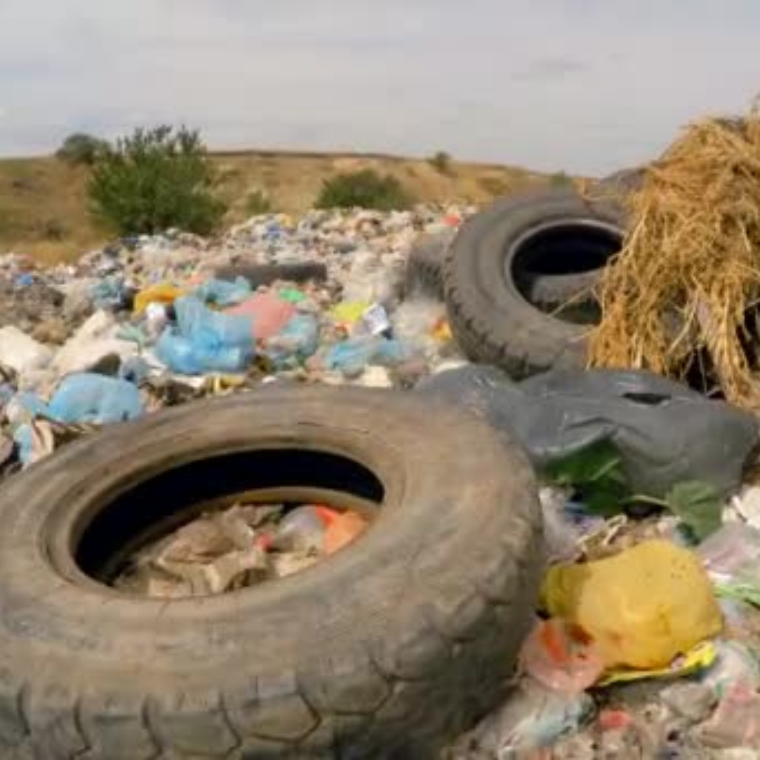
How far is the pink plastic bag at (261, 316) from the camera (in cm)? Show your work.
Opposite edges: (247, 298), (280, 331)
Actual span: about 25.5 cm
Apparent span = sqrt((280 - 247)^2 + (331 - 298)^2) = 47 px
Focal length: about 1000 px
Distance = focal length * actual span / apparent span = 1000 * 25.5 / 47 = 542.6 cm
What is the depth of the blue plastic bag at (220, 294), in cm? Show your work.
Opposite edges: (194, 292), (252, 291)
Actual span: about 34.7 cm
Apparent span = sqrt((252 - 194)^2 + (292 - 291)^2) = 58 px
Distance = focal length * actual span / apparent span = 1000 * 34.7 / 58 = 598.3 cm
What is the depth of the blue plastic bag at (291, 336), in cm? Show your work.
Opposite edges: (272, 363), (318, 320)
Actual span: about 32.4 cm
Apparent span = sqrt((318 - 272)^2 + (363 - 320)^2) = 63 px
Distance = focal length * actual span / apparent span = 1000 * 32.4 / 63 = 514.3 cm
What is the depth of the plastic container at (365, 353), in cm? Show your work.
Opposite edges: (325, 364), (403, 343)
Actual span: about 39.9 cm
Apparent span = sqrt((403 - 325)^2 + (364 - 343)^2) = 81 px
Distance = focal length * actual span / apparent span = 1000 * 39.9 / 81 = 492.6 cm
